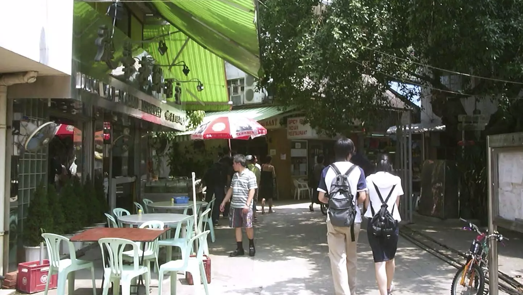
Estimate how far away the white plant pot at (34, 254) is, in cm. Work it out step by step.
Opposite edges: (24, 254), (47, 254)
Physical span: about 29.4 cm
Apparent span = 47 - 24 = 23 px
Focal length: about 530 px
Distance = focal length * physical span / apparent span = 530 * 29.4 / 23 = 677.5 cm
